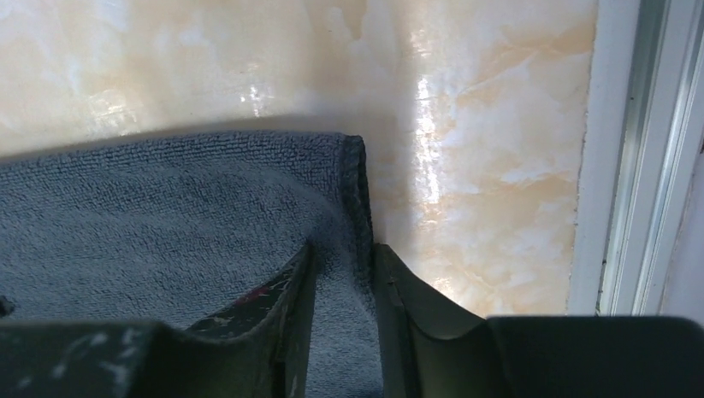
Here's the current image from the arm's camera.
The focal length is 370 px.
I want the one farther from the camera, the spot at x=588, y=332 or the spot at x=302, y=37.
spot at x=302, y=37
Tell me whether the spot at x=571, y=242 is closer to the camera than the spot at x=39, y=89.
No.
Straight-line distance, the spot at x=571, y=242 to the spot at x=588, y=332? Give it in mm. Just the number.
127
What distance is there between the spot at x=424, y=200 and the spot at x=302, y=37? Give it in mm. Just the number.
69
